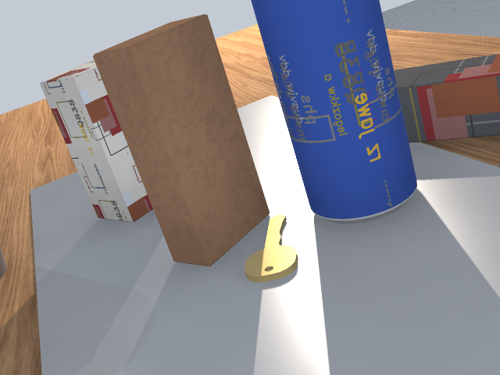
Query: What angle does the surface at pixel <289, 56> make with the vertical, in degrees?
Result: 0
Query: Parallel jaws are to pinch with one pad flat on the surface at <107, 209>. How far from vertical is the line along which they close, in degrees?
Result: 90
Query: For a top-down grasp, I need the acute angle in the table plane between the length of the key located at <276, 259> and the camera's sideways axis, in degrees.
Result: 83
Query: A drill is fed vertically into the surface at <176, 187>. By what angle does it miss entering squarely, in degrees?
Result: 89
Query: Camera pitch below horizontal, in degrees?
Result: 21
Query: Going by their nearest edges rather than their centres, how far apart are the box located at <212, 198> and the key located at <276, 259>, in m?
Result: 0.007
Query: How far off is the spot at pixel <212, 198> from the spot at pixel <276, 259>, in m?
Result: 0.044
